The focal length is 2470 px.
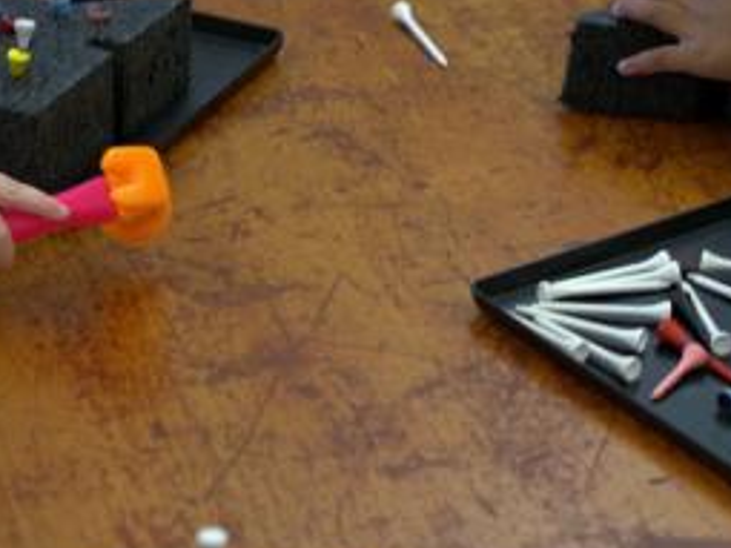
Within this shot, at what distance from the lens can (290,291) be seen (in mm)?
1256

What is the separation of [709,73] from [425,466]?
368 mm

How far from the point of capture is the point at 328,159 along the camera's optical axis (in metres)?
1.38

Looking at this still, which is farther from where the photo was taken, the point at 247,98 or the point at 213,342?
the point at 247,98

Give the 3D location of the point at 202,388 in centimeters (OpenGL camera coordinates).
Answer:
(-8, -5, -118)

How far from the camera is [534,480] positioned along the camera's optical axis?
1.12m

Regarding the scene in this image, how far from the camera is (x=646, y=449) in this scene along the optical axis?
3.78 ft

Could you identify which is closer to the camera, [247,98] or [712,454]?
[712,454]

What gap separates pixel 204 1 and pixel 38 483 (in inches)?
20.0

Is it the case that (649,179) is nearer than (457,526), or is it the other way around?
(457,526)

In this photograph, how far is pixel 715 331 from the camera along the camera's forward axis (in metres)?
1.21

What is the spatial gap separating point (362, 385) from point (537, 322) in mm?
96

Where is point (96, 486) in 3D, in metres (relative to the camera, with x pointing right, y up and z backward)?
(-0.12, -0.10, -1.12)

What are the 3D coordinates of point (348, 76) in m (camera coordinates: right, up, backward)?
(-0.01, 0.12, -1.46)

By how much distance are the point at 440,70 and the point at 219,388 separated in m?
0.36

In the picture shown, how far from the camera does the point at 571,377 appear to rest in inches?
47.0

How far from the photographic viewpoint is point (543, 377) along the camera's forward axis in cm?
119

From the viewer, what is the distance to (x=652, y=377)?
119 centimetres

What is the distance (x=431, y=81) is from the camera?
1460 millimetres

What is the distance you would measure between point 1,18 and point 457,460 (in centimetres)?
43

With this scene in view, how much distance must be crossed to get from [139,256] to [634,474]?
11.9 inches
